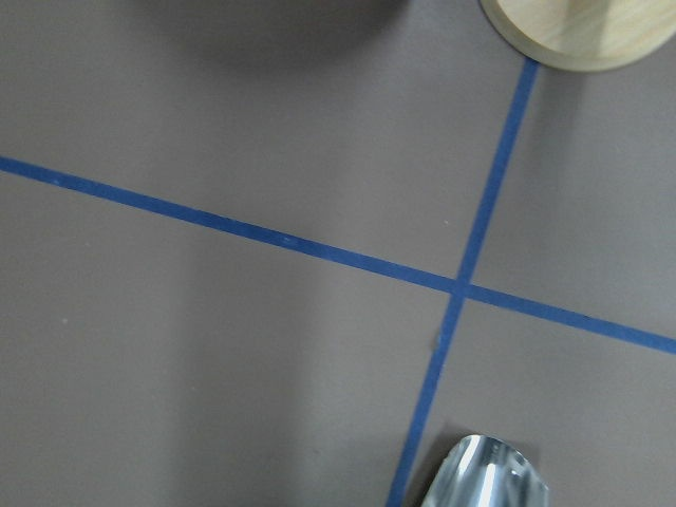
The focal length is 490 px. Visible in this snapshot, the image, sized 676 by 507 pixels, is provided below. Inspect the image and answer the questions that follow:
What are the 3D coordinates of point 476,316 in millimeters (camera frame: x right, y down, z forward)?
(97, 45, 340)

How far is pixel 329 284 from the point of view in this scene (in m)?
0.341

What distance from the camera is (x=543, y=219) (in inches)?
13.21

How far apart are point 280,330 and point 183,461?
4.64 inches

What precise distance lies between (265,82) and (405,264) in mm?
157

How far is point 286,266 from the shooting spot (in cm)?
34.0

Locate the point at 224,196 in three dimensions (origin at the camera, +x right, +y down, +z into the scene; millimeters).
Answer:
(-79, -38, 338)

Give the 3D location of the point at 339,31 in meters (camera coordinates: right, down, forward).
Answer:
(0.001, -0.150, 0.331)

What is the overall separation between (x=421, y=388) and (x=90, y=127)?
29.4 cm

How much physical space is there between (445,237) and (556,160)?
0.301ft

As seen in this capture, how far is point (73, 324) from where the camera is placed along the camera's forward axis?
34.5 centimetres

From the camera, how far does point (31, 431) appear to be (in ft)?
1.145

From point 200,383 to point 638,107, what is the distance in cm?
35.8

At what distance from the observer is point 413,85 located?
0.332 m

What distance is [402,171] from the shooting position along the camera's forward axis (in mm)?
335

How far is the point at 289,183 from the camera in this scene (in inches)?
13.27

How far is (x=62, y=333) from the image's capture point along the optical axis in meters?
0.346

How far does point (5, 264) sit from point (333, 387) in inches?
9.75
